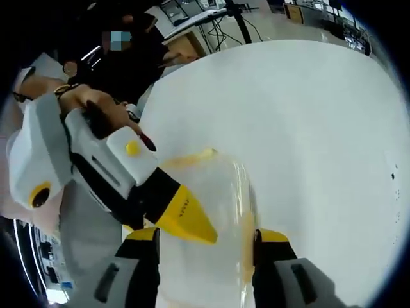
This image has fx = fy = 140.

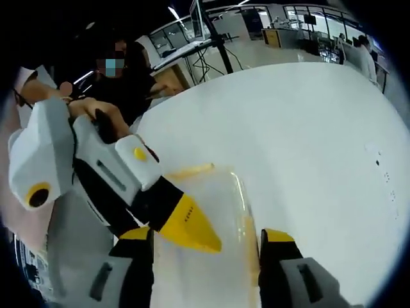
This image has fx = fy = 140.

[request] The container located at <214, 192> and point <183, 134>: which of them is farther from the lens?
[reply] point <183, 134>
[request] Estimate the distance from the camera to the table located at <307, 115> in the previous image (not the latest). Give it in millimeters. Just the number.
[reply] 159
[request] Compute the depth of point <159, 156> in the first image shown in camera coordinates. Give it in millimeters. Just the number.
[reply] 261
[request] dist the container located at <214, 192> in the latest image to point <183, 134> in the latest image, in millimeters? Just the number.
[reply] 169
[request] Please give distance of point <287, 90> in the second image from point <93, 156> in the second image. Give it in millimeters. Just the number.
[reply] 399
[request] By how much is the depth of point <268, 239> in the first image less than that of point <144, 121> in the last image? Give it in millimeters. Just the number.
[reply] 380
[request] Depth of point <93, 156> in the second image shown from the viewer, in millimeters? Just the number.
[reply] 62
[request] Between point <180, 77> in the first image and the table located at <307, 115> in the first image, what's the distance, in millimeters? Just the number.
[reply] 376
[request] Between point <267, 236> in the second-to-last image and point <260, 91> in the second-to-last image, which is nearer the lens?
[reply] point <267, 236> in the second-to-last image
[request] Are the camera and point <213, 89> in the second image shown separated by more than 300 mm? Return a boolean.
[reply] True
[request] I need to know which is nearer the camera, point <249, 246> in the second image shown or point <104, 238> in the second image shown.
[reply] point <249, 246> in the second image shown
